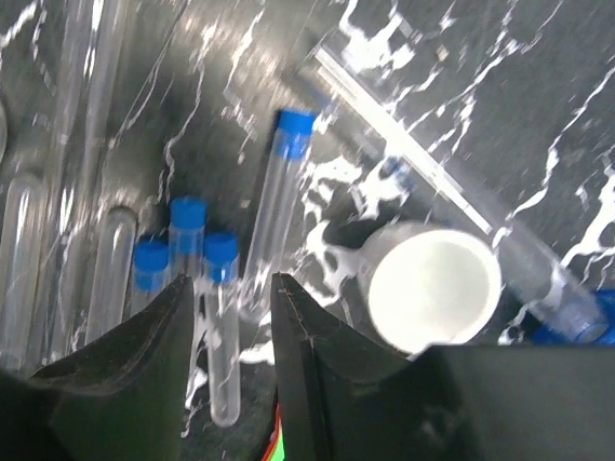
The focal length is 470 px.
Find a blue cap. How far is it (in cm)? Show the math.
Location: (188, 208)
Edges: (171, 213), (205, 213)
Size in pixels = 205 - 171 = 34 px
Physical size ≈ 1.3 cm
Distance from the camera = focal length · physical size / size in pixels = 470 · 1.3 / 34 = 18.0 cm
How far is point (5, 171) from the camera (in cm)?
17.1
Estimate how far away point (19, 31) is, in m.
0.158
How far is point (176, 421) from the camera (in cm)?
9.6
